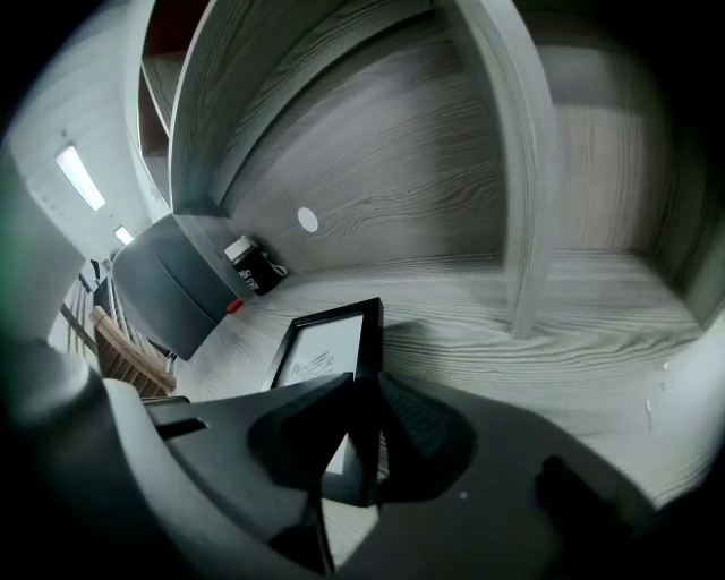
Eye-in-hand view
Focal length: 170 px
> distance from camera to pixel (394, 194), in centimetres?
I'd say 19.8 centimetres.
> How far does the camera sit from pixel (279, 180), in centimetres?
Estimated at 25.1 centimetres.
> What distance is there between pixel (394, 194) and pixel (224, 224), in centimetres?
About 49.5 centimetres.
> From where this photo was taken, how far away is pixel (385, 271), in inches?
Approximately 10.3 inches.
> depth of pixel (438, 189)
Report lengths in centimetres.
17.0 centimetres from the camera.
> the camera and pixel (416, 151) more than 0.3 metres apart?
No
